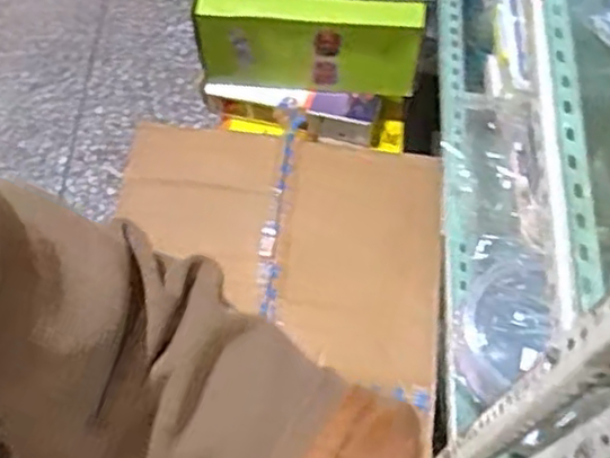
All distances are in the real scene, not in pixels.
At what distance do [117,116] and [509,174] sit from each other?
0.979 meters

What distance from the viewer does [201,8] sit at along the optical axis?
112.0cm

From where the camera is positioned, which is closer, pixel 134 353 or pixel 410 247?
pixel 134 353

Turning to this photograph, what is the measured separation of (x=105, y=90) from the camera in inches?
62.38

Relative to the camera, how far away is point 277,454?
32.9 cm

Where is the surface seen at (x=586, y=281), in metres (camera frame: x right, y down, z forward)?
(0.195, 0.036, 0.536)

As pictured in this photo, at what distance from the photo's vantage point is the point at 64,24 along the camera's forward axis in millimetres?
1664

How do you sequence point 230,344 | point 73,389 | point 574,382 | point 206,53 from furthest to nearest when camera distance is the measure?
point 206,53, point 574,382, point 230,344, point 73,389

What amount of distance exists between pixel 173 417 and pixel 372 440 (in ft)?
0.286

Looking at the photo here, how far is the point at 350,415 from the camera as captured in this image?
34.1 cm

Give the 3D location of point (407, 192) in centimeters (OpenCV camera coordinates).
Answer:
(14.5, -5.2, 108.2)

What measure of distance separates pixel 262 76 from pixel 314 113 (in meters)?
0.106

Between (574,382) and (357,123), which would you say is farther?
(357,123)

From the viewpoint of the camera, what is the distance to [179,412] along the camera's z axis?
13.10 inches

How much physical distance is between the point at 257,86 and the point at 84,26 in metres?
0.621

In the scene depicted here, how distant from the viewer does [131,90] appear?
1.589m

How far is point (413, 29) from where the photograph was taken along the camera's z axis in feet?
3.595

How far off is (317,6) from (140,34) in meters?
0.670

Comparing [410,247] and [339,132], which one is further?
[339,132]

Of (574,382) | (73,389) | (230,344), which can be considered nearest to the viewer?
(73,389)

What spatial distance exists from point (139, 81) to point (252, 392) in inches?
53.41

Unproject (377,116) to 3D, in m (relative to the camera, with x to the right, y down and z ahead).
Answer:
(0.116, -0.180, 1.226)

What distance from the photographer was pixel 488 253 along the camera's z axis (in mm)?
810
